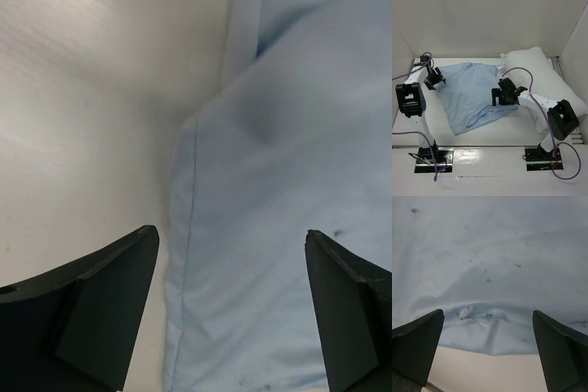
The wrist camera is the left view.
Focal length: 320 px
- Guess how far the hem at [187, 243] is from the lens.
- 0.235 metres, roughly.
- left or right of the gripper, the hem at [187, 243]?
- Going by the photo, left.
